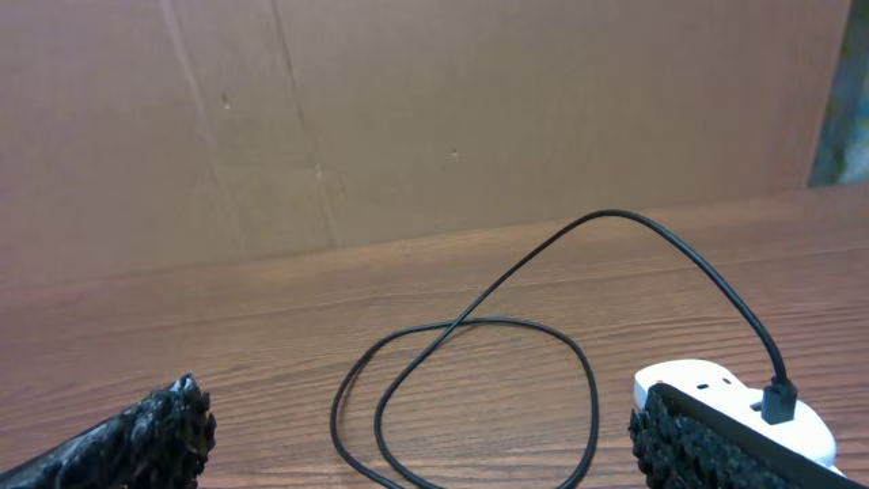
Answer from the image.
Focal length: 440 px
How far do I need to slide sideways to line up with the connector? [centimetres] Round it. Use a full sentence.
To be in line with the connector, the fingertips should slide 17 cm right.
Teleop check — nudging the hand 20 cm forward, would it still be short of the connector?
No
